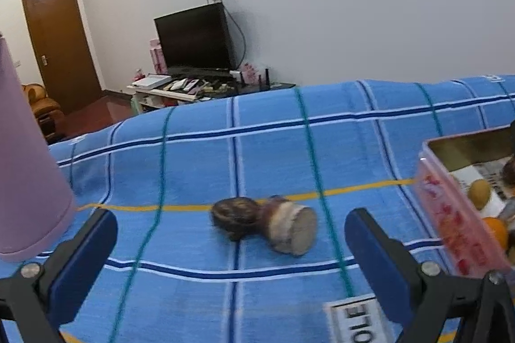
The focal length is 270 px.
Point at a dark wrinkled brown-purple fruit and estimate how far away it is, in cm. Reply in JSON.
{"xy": [234, 215], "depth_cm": 20.6}
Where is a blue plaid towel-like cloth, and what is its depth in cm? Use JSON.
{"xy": [224, 324], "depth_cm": 14.4}
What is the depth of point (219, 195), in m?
0.261
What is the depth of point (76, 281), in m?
0.069
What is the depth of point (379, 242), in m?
0.080
